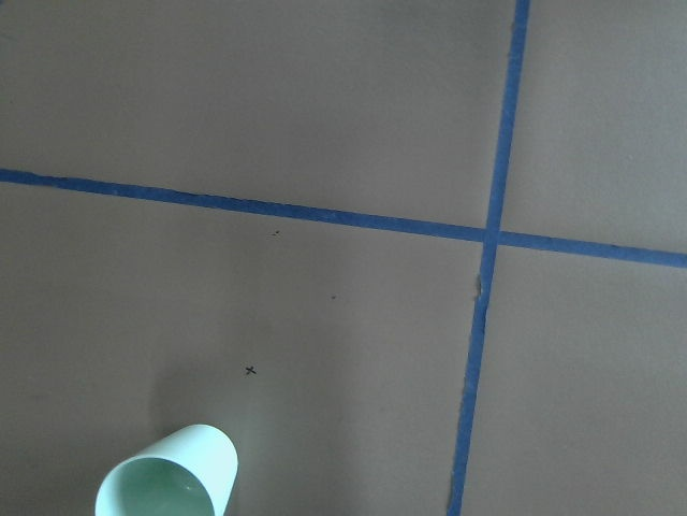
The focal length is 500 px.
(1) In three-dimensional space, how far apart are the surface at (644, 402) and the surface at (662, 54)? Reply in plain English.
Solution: ~251 mm
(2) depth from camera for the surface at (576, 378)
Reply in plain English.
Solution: 361 mm or so.
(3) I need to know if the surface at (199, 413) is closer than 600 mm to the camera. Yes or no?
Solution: yes
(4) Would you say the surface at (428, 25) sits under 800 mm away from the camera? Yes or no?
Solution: yes
